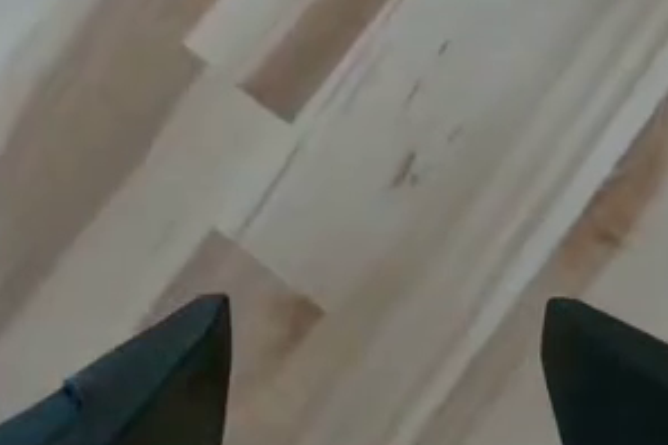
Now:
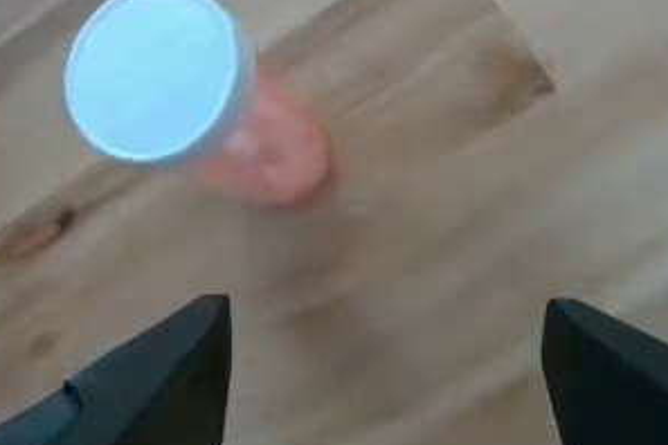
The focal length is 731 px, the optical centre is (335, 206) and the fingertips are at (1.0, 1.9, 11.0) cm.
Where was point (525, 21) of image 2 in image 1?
[288, 275]
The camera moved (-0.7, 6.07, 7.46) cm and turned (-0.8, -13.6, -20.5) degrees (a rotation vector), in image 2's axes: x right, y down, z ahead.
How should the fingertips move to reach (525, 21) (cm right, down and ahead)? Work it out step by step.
Match in image 1: (288, 275)
Lens distortion: small
Without the rotation = (288, 275) rotated by (0.8, 13.6, 20.5) degrees = (439, 275)
Shift in y = 275 - 21 = 254 px
Pixels from centre = 275 - 206 = 69 px
Depth = (focal length · move down - pixels from centre · move ahead) / shift = (731 · 6.07 - 69 · 7.46) / 254 = (4437.17 - 514.74) / 254 = 3922.43 / 254 = 15.4 cm
Right of the camera = (x - centre x) · depth / focal length = (525 - 335) · 15.4 / 731 = 4.0 cm
Down from the camera = (y - centre y) · depth / focal length = (21 - 206) · 15.4 / 731 = -3.9 cm
From the fingertips = (right, down, depth) - fingertips = (4.0, -3.9, 15.4) - (1.0, 1.9, 11.0) = (3.0, -5.8, 4.4) cm
Is that point where the fingertips would close? no
